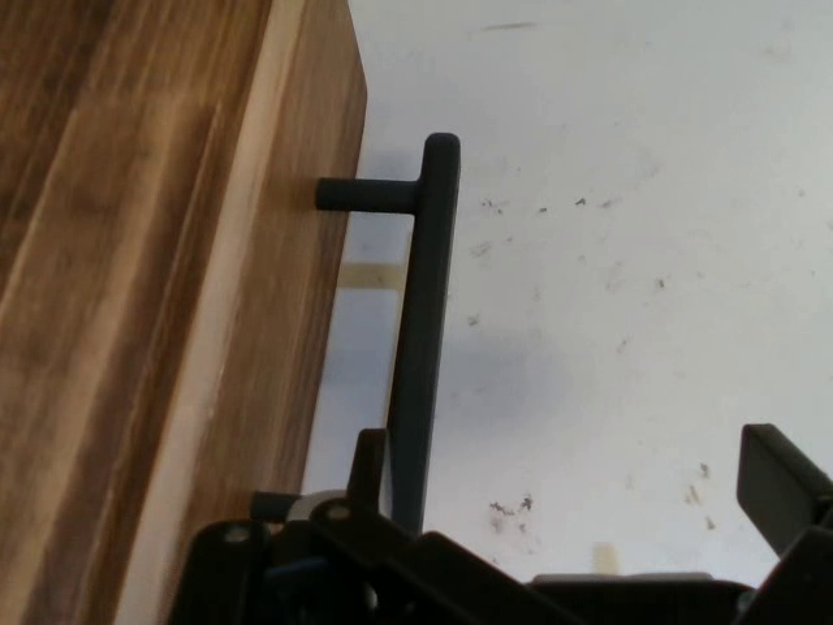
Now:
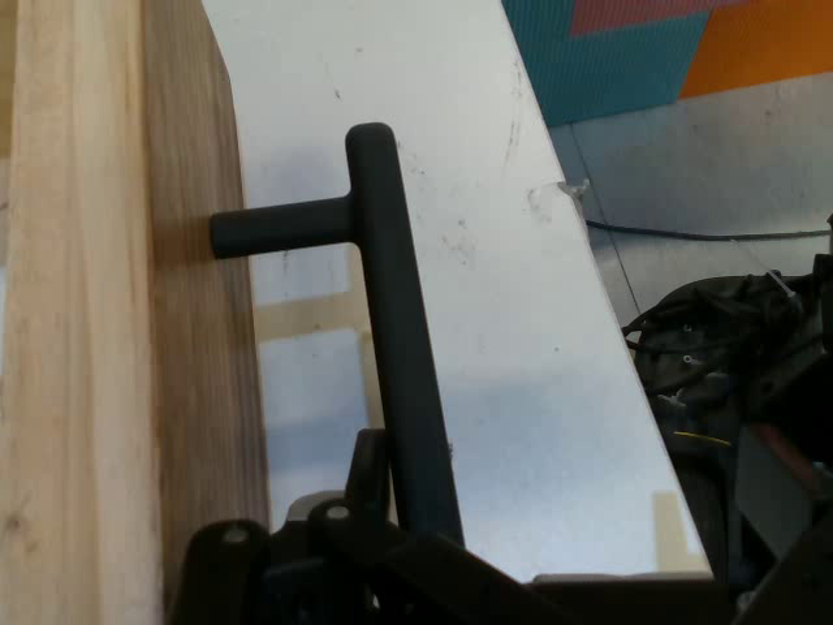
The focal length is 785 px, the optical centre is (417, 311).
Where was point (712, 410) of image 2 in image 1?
out of view
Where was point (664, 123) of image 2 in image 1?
out of view
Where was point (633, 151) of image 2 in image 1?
out of view
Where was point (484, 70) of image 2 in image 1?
out of view
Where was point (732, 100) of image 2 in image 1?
out of view
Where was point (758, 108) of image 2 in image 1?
out of view
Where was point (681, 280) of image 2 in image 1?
out of view
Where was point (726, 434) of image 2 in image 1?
out of view
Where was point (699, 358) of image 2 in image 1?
out of view
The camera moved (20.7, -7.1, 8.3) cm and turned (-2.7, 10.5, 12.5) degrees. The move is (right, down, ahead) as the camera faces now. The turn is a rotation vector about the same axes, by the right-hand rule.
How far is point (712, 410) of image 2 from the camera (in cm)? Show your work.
Same point in image 1: out of view, so can't triangulate
Depth ≈ 67.4 cm
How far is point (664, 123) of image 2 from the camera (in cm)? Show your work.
Same point in image 1: out of view, so can't triangulate
Depth ≈ 98.2 cm
